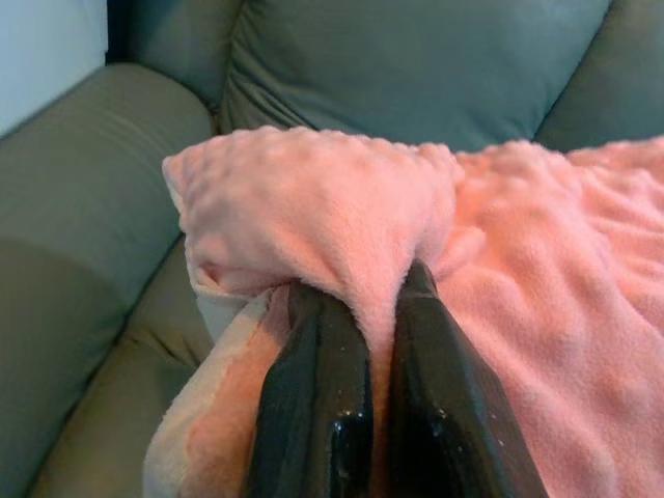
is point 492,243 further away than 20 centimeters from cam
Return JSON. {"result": false}
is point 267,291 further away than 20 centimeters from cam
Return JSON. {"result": false}
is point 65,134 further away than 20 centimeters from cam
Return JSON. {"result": true}
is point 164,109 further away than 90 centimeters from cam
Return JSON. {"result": false}
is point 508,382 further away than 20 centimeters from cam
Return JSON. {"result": false}
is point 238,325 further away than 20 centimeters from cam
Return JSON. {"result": false}
